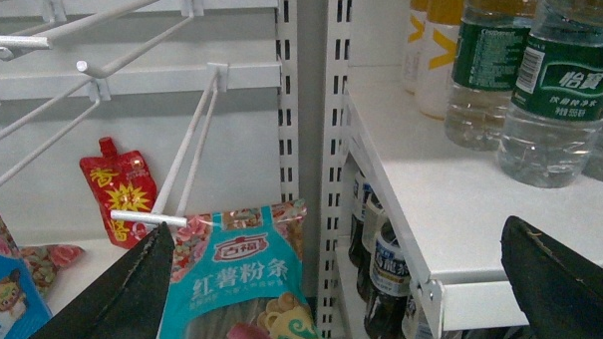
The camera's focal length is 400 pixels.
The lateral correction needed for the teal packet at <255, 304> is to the left.
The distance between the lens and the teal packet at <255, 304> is 45.7 cm.
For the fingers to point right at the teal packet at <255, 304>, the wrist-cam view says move down.
